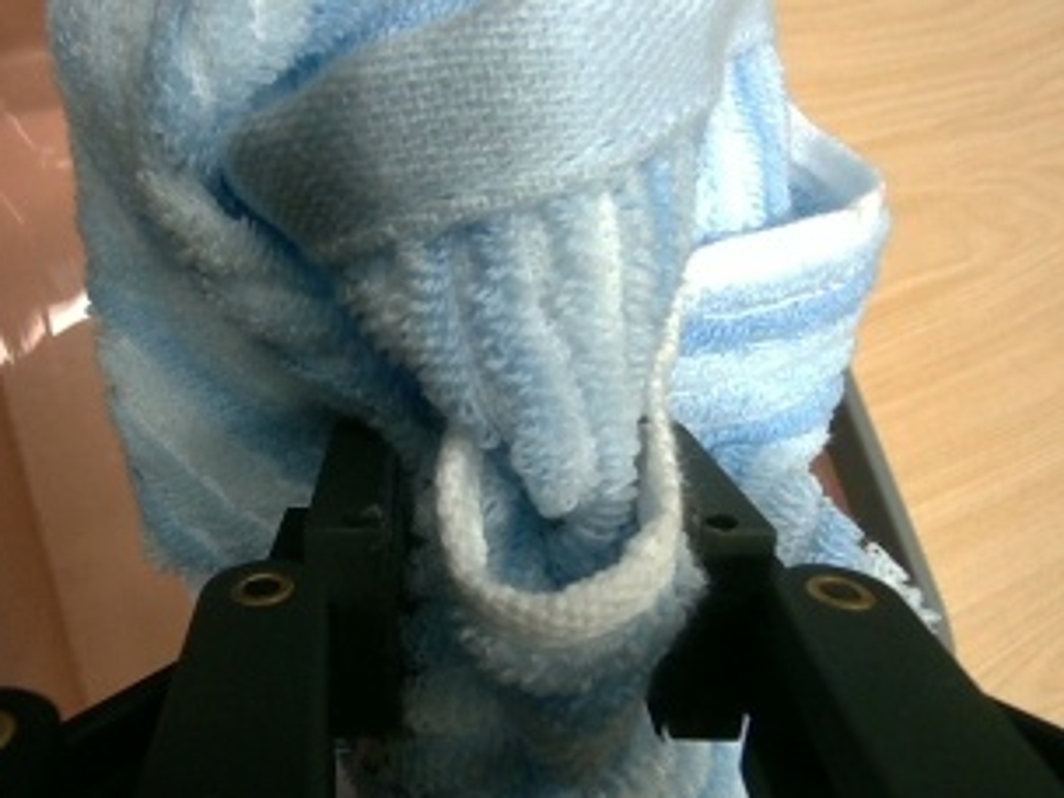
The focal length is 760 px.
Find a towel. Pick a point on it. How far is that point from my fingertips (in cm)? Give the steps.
Where the fingertips would meet: at (502, 470), depth: about 11.4 cm
Towel: at (519, 299), depth: about 7.5 cm
Forward = object depth - fingertip depth = 7.5 - 11.4 = -3.9 cm
Right of the fingertips: about -0.2 cm
Down from the fingertips: about -1.9 cm
Distance = sqrt(forward^2 + right^2 + down^2) = sqrt((-3.9)^2 + (-0.2)^2 + (-1.9)^2) = 4.3 cm
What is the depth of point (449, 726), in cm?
8.6
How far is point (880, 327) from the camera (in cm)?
29.7
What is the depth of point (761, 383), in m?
0.11
